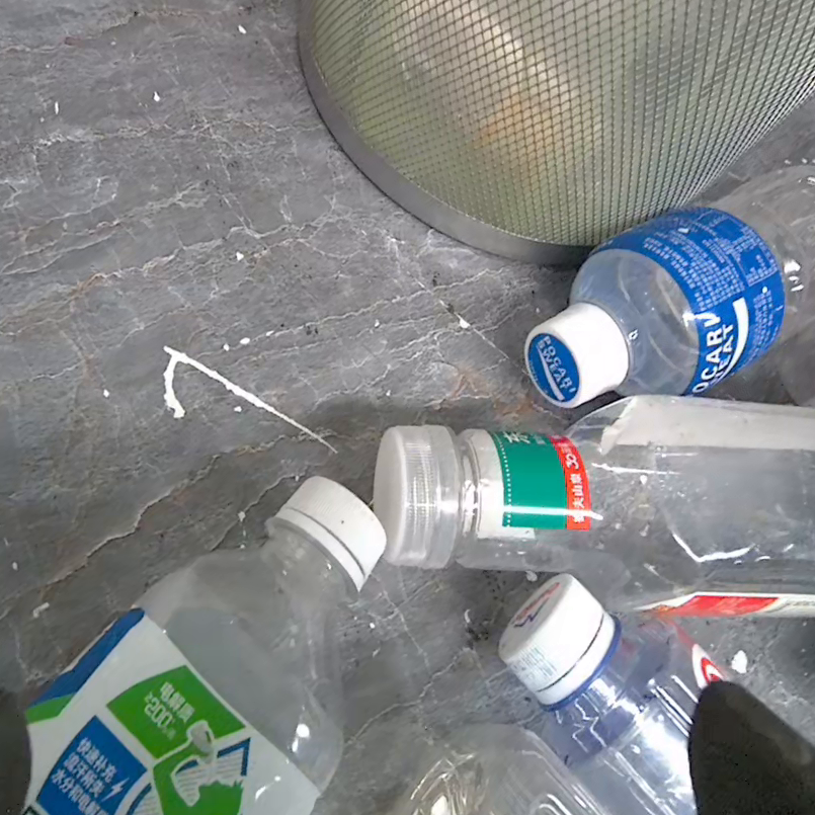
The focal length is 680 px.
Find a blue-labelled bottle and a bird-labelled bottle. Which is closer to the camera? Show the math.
Blue-labelled bottle: at (730, 273), depth ≈ 23.9 cm
Bird-labelled bottle: at (183, 729), depth ≈ 13.9 cm
Depths: 13.9 < 23.9
Closer to the camera: bird-labelled bottle
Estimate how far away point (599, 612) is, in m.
0.201
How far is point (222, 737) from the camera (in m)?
0.141
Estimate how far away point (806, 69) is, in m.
0.213
